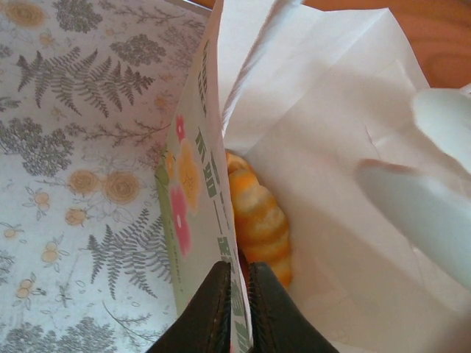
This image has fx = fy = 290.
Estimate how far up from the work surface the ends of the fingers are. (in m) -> 0.254 m.
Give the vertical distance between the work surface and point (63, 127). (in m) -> 0.000 m.
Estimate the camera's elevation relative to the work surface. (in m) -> 0.346 m.
